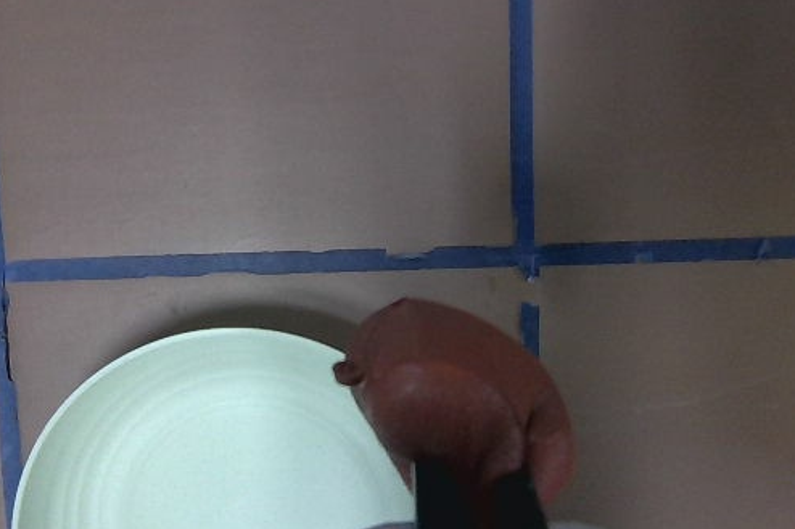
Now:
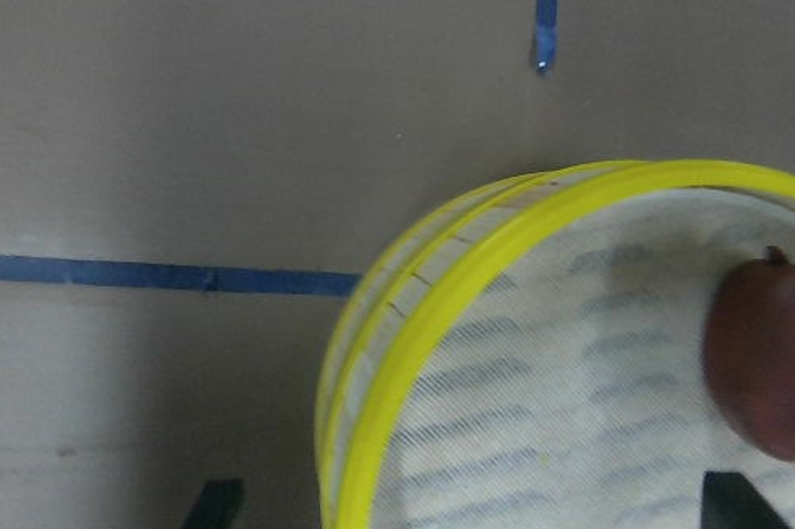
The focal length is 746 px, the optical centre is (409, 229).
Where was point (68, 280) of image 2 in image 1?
[637, 260]
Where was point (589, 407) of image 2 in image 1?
out of view
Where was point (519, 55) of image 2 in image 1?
out of view
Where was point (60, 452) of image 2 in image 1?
[637, 412]
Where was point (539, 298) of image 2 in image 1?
out of view
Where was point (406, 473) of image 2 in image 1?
out of view
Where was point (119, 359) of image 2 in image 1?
[684, 327]
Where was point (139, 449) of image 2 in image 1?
[704, 406]
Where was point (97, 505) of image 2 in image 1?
[671, 456]
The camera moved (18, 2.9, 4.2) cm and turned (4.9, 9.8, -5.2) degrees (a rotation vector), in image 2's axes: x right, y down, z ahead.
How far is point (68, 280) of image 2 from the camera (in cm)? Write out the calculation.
Same point in image 1: (637, 260)
Lens distortion: small
Corrected for the turn = (637, 260) rotated by (-4.9, -9.8, 5.2) degrees = (498, 336)
Parallax in x = 498 − 68 = 430 px
Pixels from centre = 498 − 409 = 89 px
Depth = (focal length × move right − pixels from centre × move ahead) ÷ parallax = (746 × 18 − 89 × 4.2) ÷ 430 = (13428 − 373.8) ÷ 430 = 13054.2 ÷ 430 = 30.4 cm
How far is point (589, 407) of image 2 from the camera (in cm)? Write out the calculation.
Same point in image 1: out of view, so can't triangulate
Estimated depth ≈ 24.7 cm
